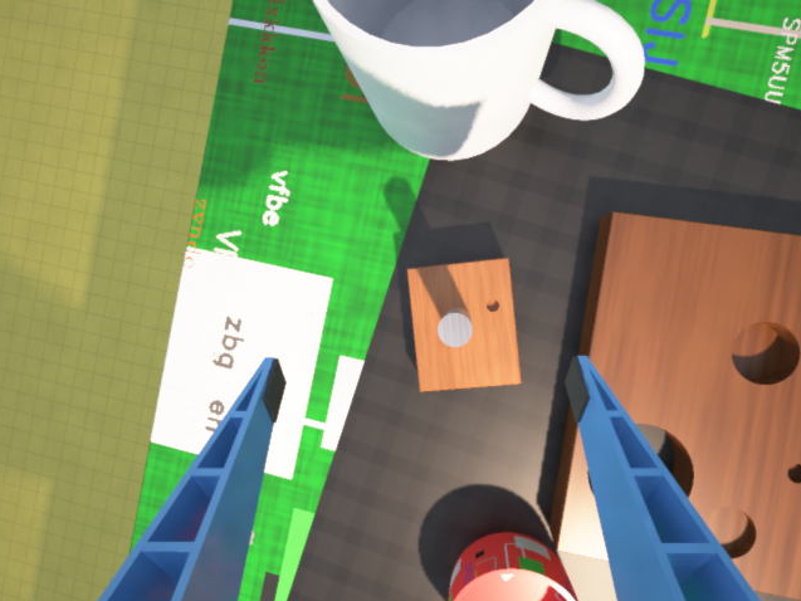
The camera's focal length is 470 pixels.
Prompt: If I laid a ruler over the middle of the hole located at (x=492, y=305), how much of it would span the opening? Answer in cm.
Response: 0.6 centimeters

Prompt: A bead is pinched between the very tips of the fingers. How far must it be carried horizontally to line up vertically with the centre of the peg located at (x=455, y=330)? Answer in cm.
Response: 1.1 centimeters

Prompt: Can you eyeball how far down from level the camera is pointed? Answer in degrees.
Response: 81°

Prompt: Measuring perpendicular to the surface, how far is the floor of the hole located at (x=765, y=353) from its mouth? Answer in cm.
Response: 1.3 centimeters

